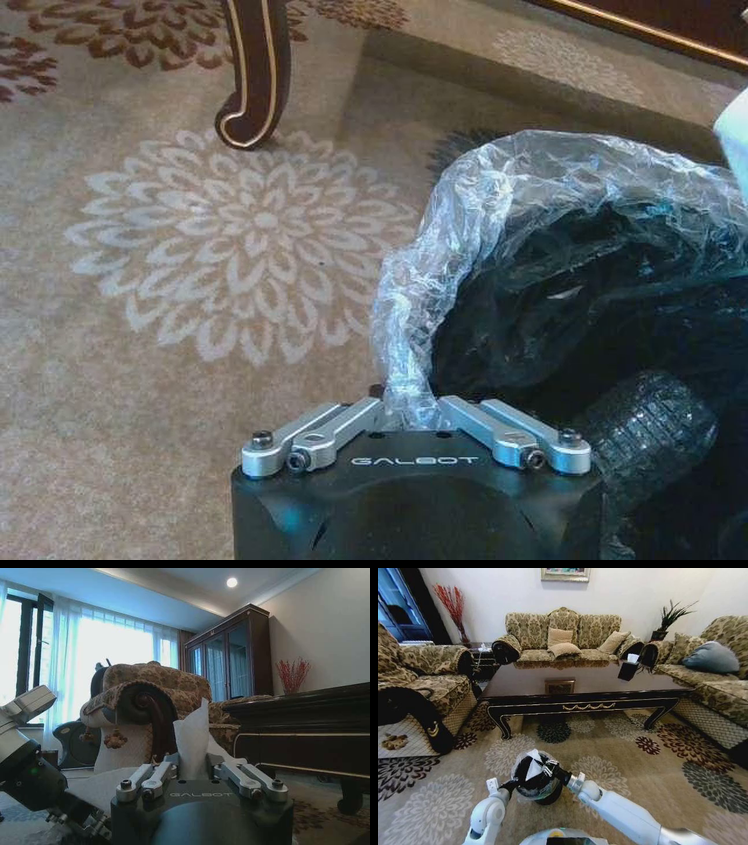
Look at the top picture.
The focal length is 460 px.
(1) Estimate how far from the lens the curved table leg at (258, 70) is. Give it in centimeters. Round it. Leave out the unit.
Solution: 63
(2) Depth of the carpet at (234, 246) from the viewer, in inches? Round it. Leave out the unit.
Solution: 24
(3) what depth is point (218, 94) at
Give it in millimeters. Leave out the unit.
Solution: 800
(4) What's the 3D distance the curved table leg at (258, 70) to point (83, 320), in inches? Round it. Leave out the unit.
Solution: 16
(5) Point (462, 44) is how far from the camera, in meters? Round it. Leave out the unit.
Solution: 1.23
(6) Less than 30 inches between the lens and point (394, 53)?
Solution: No
